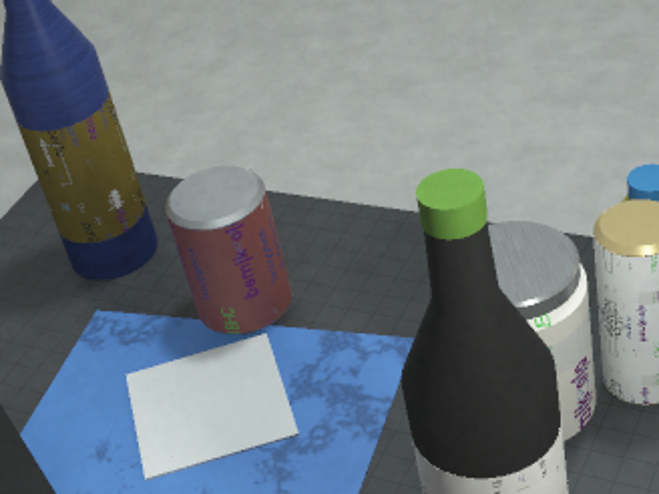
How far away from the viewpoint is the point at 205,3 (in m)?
2.810

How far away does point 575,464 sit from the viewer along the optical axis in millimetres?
860

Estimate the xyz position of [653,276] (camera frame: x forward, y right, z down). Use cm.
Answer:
(81.6, 19.2, 1.7)

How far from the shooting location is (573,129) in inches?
87.61

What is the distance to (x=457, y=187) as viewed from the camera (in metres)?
0.604

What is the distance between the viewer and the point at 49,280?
1107 mm

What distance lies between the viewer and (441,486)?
0.687m

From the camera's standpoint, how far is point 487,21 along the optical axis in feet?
8.338

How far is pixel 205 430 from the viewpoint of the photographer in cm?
93.5

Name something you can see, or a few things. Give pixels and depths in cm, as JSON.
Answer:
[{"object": "can", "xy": [641, 300], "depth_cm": 82.8}]
